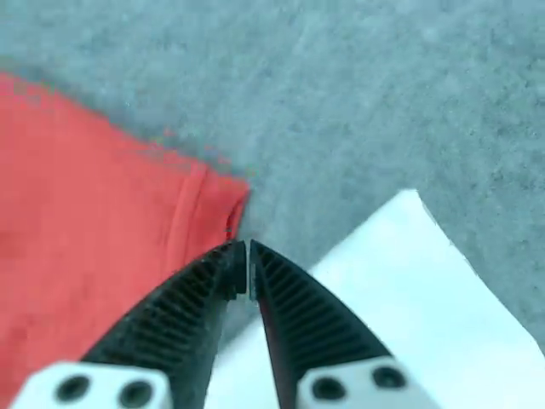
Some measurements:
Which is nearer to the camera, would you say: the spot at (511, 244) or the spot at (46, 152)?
The spot at (46, 152).
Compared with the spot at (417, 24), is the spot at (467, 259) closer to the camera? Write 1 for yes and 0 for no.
0
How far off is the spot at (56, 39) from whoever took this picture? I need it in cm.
15.7 cm.
